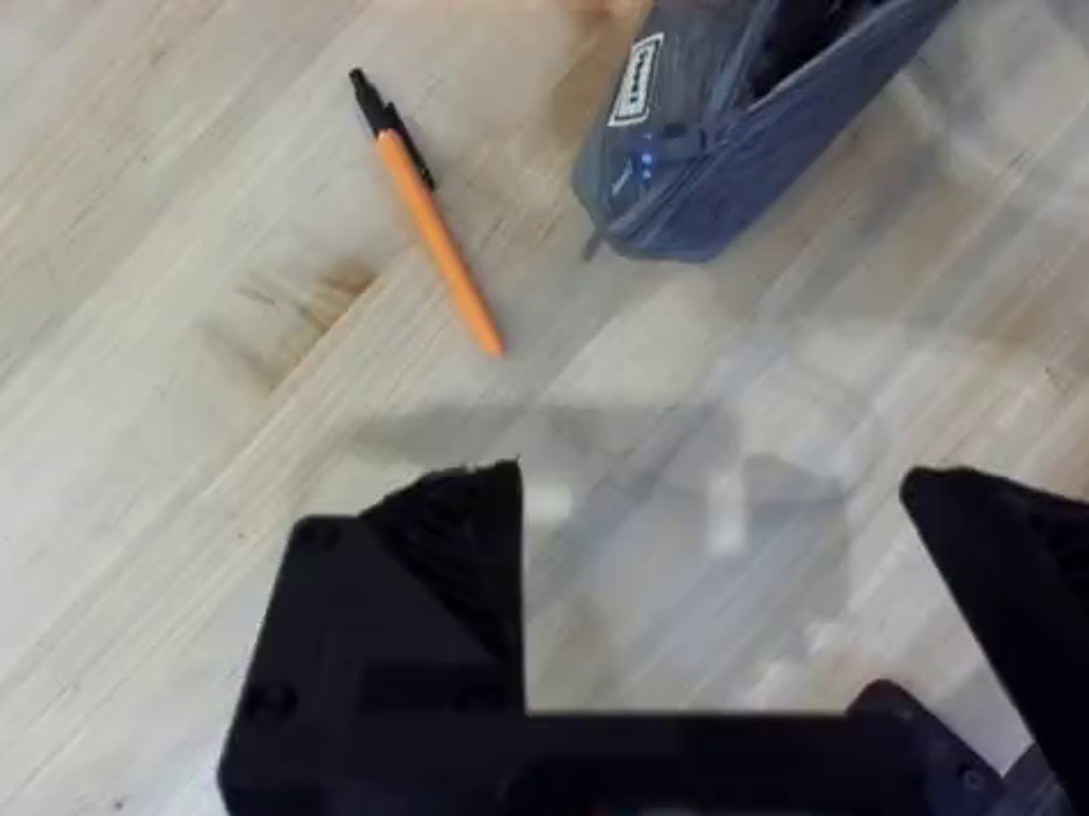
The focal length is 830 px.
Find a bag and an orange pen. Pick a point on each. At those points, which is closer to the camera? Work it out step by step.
Bag: pixel (753, 72), depth ≈ 30.4 cm
Orange pen: pixel (402, 159), depth ≈ 37.6 cm
Comparison: 30.4 < 37.6
Closer to the camera: bag
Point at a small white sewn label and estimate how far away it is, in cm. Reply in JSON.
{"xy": [631, 104], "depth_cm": 34.1}
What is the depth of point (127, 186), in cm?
38.2
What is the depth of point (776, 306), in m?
0.384
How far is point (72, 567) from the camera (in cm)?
37.0
